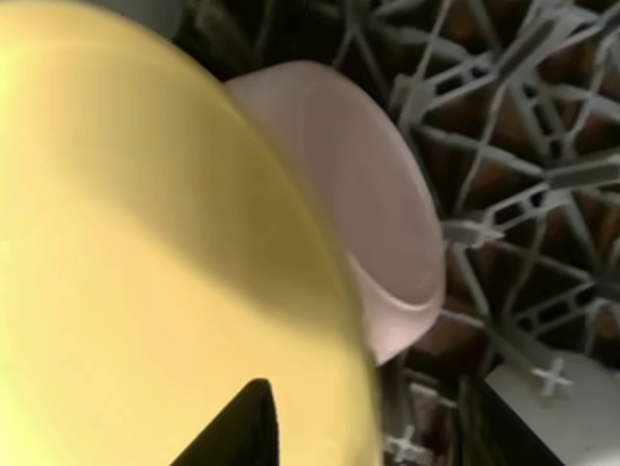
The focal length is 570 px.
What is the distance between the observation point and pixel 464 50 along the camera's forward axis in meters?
0.25

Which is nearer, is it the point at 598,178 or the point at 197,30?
the point at 598,178

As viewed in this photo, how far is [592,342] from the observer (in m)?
0.26

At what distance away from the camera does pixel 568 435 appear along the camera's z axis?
181 millimetres

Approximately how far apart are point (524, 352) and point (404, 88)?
124 mm

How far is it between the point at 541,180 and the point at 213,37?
15.7cm

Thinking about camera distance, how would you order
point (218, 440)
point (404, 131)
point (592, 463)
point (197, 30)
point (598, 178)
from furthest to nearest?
point (404, 131) > point (197, 30) > point (598, 178) > point (592, 463) > point (218, 440)

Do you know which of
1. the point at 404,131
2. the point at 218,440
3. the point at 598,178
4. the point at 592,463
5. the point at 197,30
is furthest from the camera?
the point at 404,131

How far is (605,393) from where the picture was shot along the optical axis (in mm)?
203

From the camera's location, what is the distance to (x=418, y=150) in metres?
0.26

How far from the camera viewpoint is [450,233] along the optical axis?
0.21 m

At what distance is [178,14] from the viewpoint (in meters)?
0.22

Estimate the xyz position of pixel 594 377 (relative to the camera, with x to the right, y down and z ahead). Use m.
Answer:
(0.113, 0.057, 0.219)

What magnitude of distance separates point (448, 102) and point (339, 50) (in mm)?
56

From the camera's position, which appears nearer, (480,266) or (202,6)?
(202,6)

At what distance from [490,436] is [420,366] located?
207mm

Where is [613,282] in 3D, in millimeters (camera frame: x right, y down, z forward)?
(132, 21, 237)

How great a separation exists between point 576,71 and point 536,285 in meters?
0.10

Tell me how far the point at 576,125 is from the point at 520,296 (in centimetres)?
8.2

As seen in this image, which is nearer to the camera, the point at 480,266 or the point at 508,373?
the point at 508,373

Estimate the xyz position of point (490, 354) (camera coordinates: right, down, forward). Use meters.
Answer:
(0.085, 0.056, 0.262)

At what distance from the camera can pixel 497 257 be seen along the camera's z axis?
0.26 m

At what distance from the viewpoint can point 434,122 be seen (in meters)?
0.26
